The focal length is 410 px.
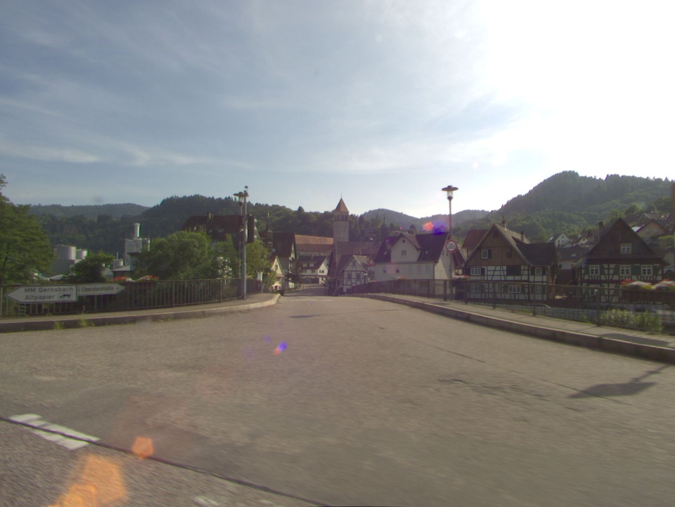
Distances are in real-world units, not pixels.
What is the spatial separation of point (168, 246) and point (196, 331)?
51.8 meters

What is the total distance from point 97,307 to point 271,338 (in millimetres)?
79565

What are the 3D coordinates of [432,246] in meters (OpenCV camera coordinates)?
(16.48, -1.08, 71.25)

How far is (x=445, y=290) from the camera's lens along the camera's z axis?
60.0 feet

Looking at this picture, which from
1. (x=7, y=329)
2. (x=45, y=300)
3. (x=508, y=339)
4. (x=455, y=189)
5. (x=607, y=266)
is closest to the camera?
(x=508, y=339)

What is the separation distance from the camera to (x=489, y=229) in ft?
201

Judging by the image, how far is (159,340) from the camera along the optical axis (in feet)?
29.6

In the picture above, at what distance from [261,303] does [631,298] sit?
40.8ft

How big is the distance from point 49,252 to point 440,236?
65.0 m

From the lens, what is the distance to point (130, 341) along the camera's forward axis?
9.18 metres

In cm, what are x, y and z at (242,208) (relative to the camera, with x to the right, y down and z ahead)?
(-474, -217, 2108)

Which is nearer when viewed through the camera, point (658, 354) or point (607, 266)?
point (658, 354)

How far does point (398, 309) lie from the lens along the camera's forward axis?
16.4 metres

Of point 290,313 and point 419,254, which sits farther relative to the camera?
point 419,254

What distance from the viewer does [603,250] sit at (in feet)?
177

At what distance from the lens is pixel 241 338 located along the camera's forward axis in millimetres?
9101

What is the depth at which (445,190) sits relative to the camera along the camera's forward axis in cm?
1910

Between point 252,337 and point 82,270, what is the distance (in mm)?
85754

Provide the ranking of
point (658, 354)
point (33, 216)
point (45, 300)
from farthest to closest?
1. point (33, 216)
2. point (45, 300)
3. point (658, 354)

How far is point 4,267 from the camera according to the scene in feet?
209

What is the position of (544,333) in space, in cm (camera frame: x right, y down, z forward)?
(475, 177, 928)

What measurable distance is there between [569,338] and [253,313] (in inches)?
396
